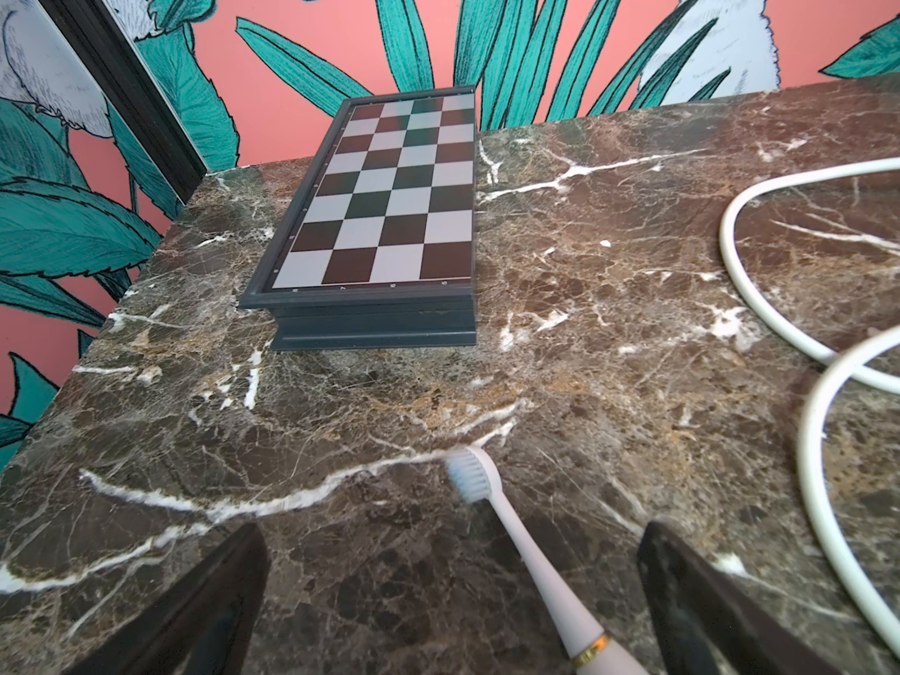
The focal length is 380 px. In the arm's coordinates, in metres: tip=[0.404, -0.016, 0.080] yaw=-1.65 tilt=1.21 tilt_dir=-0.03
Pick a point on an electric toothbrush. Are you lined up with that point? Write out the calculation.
Electric toothbrush: pixel (528, 562)
Spot straight below the gripper: (474, 593)
Gap right in the image ≈ 0.022 m
Gap up in the image ≈ 0.006 m
Image right, in the arm's axes = (cos(yaw), sin(yaw)) = (cos(-1.65), sin(-1.65)) = (-0.079, -0.997)
Image up, in the arm's axes = (-sin(yaw), cos(yaw)) = (0.997, -0.079)
Move = gap right × image right + gap up × image up = 0.022 × (-0.079, -0.997) + 0.006 × (0.997, -0.079) = (0.004, -0.022) m
New position = tip + move = (0.404, -0.016) + (0.004, -0.022) = (0.408, -0.038) m
Distance to move = √(0.004² + (-0.022)²) = 0.022 m
Lined up (within 0.02 m)? 0.022 ≥ 0.02, so no
